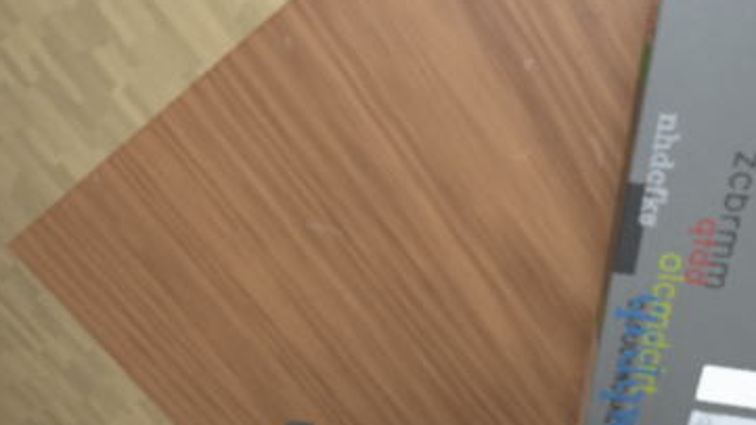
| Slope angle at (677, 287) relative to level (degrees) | 0 |
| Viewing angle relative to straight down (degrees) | 27 |
